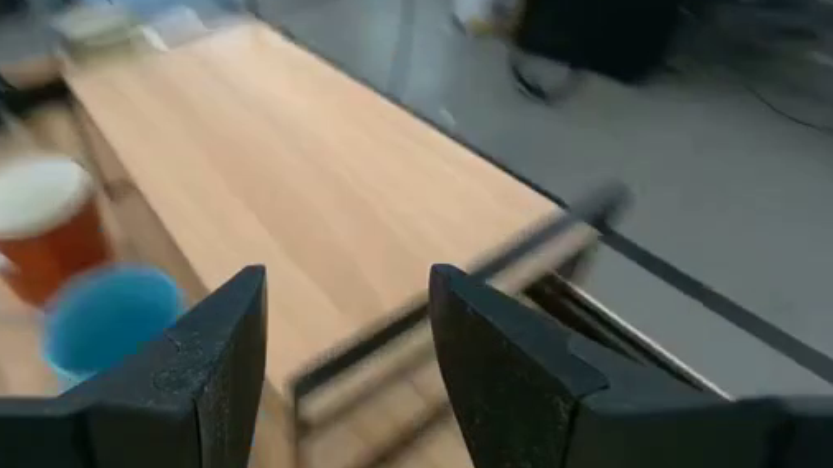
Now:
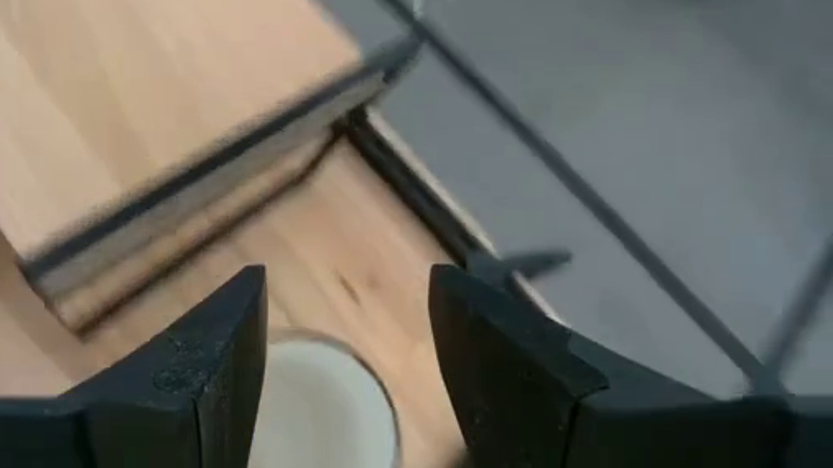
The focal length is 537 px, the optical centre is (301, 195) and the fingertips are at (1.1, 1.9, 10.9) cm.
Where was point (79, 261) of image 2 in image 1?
[326, 394]
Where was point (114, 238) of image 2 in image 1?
[353, 376]
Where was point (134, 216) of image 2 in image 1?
[369, 352]
